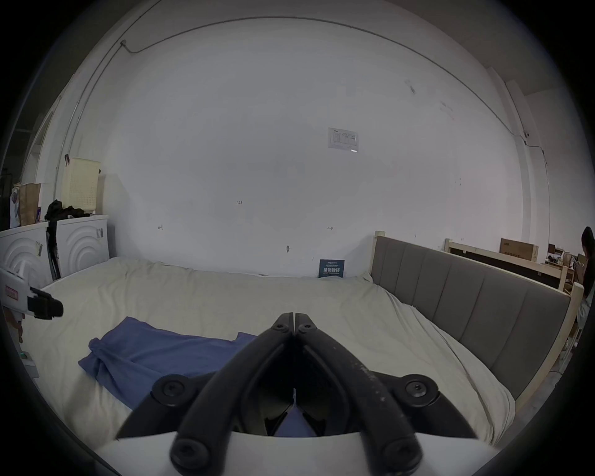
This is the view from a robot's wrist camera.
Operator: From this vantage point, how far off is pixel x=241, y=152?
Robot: 41.4 in
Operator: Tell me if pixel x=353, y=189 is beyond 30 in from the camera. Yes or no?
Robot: Yes
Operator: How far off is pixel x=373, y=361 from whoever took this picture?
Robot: 15.3 in
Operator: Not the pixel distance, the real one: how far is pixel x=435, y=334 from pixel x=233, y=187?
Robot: 51.0 in
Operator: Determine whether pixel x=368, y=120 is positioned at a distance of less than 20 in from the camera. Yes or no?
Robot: No
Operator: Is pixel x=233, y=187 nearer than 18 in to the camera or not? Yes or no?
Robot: No
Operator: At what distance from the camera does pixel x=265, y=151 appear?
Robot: 41.9 in
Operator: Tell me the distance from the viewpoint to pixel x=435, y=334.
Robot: 16.6 in
